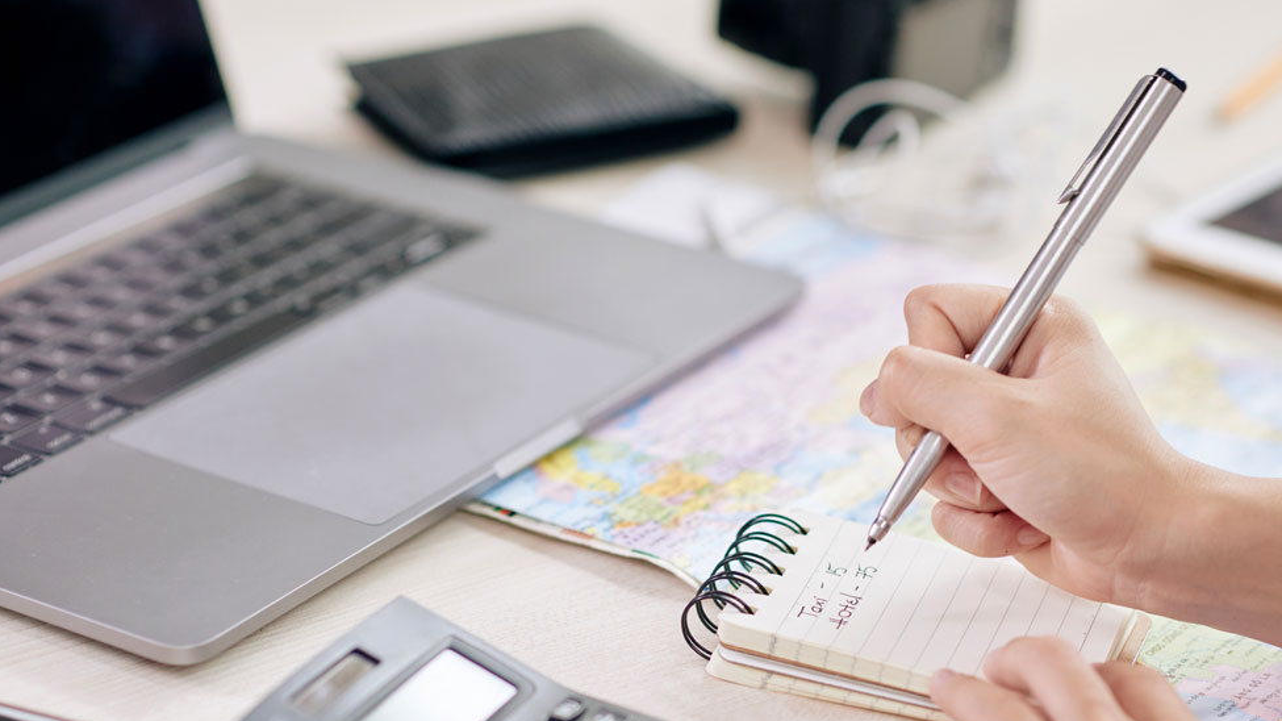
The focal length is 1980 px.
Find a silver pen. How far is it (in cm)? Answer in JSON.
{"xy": [1049, 265], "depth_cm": 48.6}
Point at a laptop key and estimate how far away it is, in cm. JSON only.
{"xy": [203, 361], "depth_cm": 55.5}
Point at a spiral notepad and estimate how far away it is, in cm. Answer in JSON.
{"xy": [876, 615], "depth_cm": 47.5}
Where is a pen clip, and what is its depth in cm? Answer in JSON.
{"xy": [1105, 140], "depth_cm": 48.7}
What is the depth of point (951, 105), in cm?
76.6
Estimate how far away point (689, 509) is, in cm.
52.4
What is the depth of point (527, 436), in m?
0.53
